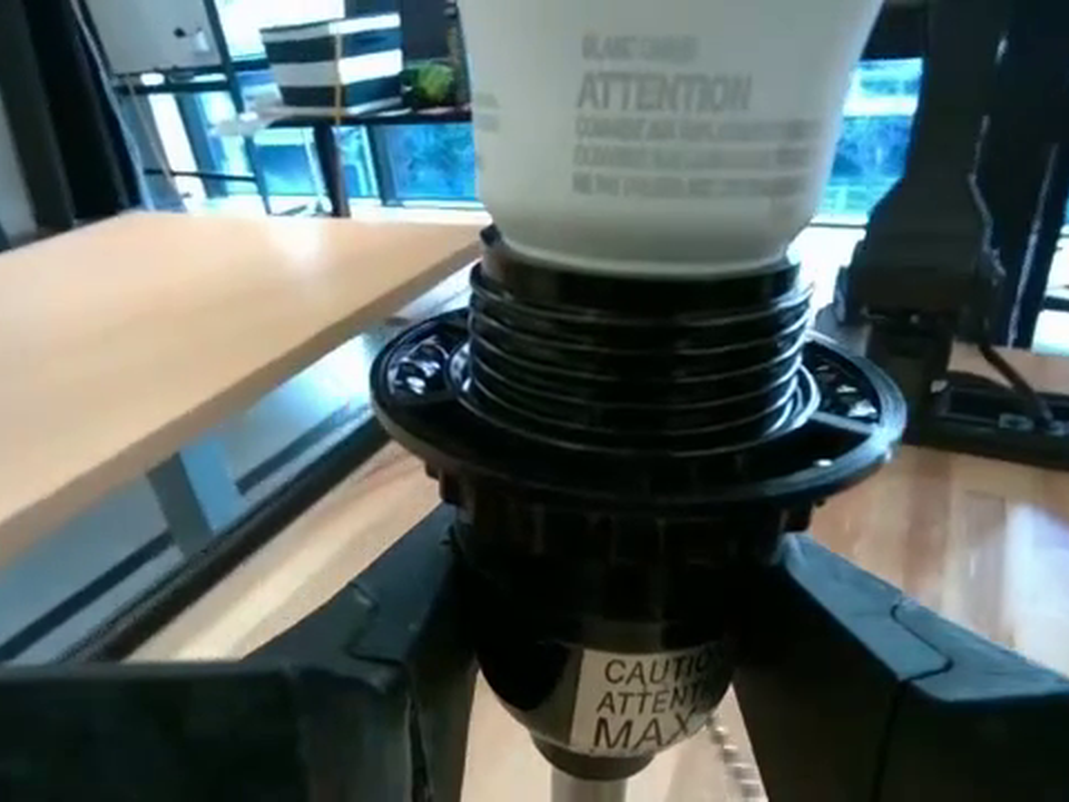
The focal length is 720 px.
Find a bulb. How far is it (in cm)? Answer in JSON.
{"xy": [655, 103], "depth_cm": 6.3}
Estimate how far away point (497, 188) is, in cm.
7.4
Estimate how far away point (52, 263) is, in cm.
99.4
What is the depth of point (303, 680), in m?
0.04
